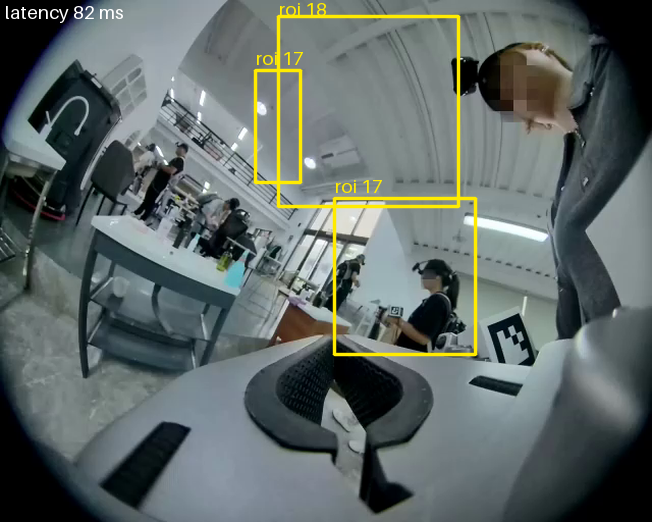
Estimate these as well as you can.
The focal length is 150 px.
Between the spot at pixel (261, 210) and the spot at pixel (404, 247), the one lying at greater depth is the spot at pixel (261, 210).
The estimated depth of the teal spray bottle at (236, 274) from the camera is 2 feet.
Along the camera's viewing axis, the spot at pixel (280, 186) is 22 feet out.
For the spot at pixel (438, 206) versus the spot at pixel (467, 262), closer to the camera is the spot at pixel (438, 206).
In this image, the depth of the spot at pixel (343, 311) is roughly 11 feet.
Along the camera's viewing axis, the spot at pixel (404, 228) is 9 feet out.
